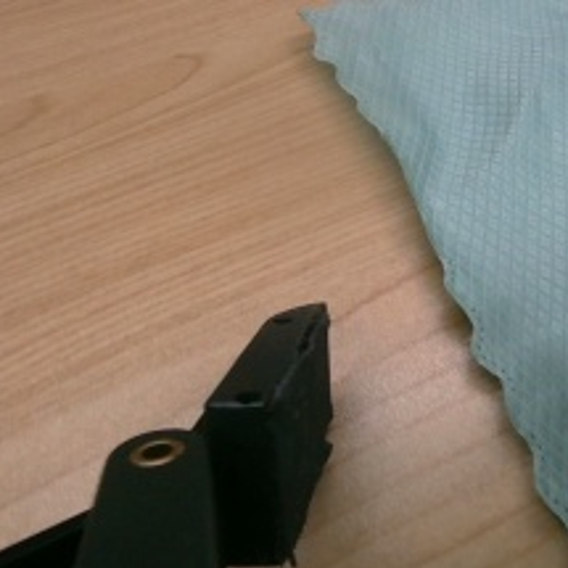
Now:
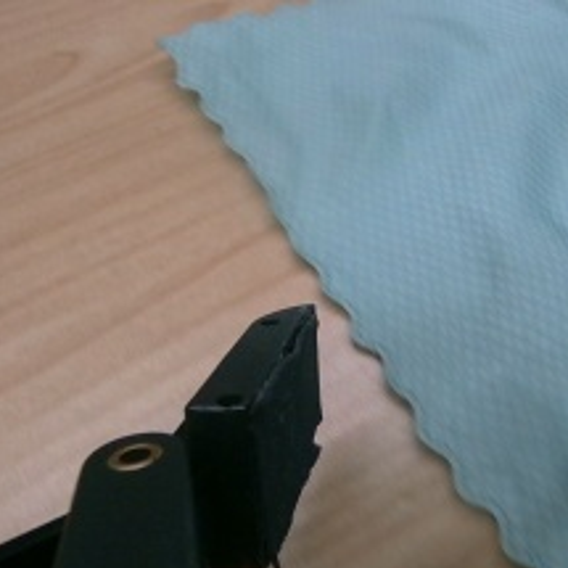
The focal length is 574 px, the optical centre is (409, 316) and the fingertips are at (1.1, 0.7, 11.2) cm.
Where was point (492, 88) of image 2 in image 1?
out of view
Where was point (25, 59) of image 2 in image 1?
[146, 60]
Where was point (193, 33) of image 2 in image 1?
[336, 7]
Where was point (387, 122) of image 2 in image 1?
[535, 114]
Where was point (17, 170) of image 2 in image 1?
[135, 184]
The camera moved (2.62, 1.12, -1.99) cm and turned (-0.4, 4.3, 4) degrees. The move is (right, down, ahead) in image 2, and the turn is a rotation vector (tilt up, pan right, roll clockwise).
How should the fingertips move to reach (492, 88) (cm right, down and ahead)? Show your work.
Same point in image 1: out of view, so can't triangulate
Estimated depth: about 17.3 cm
Right of the camera = (x - centre x) * depth / focal length = (492 - 409) * 17.3 / 574 = 2.5 cm
Down from the camera = (y - centre y) * depth / focal length = (88 - 316) * 17.3 / 574 = -6.9 cm
From the fingertips = (right, down, depth) - fingertips = (2.5, -6.9, 17.3) - (1.1, 0.7, 11.2) = (1.4, -7.6, 6.1) cm
Is that point where the fingertips would close? no
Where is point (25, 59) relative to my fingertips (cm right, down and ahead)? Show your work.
Same point in image 1: (146, 60)
Lens distortion: small
Corrected for the turn = (146, 60) rotated by (0.4, -4.3, -4) degrees = (73, 66)
Shift in x = 73 - 25 = 48 px
Pixels from centre = 73 - 409 = -336 px
Depth = (focal length * move right - pixels from centre * move ahead) / shift = (574 * 2.62 - (-336) * (-1.99)) / 48 = (1503.88 - 668.64) / 48 = 835.24 / 48 = 17.4 cm
Right of the camera = (x - centre x) * depth / focal length = (25 - 409) * 17.4 / 574 = -11.6 cm
Down from the camera = (y - centre y) * depth / focal length = (59 - 316) * 17.4 / 574 = -7.8 cm
From the fingertips = (right, down, depth) - fingertips = (-11.6, -7.8, 17.4) - (1.1, 0.7, 11.2) = (-12.7, -8.5, 6.2) cm
Is that point where the fingertips would close? no
